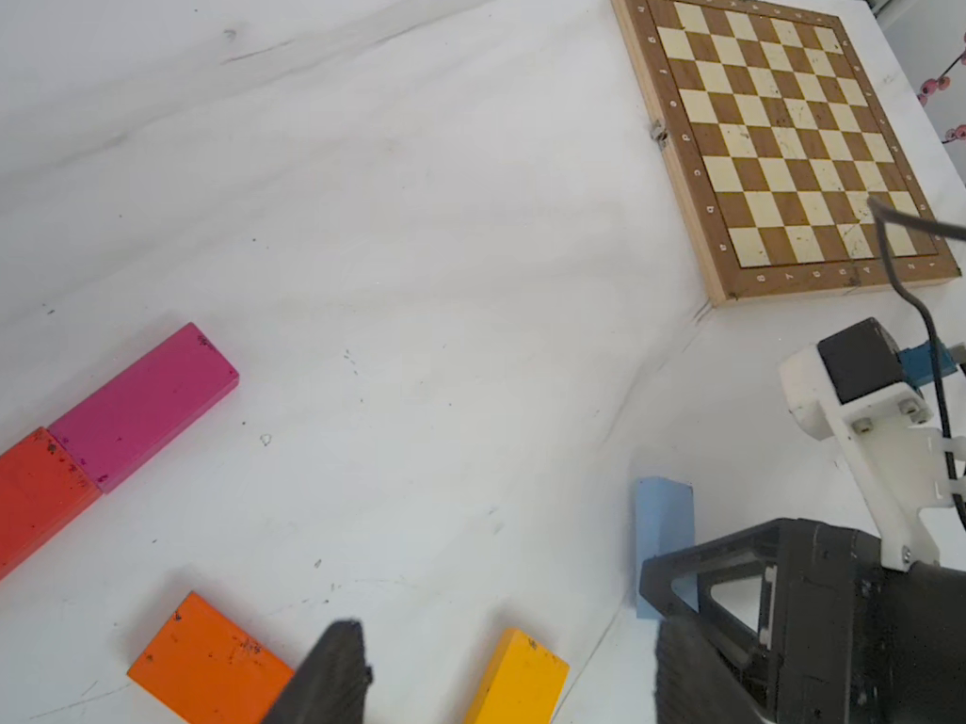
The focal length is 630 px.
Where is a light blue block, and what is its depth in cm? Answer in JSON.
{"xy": [662, 497], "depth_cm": 31.0}
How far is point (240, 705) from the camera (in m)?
0.218
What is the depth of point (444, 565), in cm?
27.5
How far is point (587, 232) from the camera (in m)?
0.376
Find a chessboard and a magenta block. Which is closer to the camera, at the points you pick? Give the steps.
Chessboard: at (780, 148), depth ≈ 45.8 cm
Magenta block: at (135, 415), depth ≈ 23.7 cm
Compare the depths: 23.7 < 45.8
Closer to the camera: magenta block
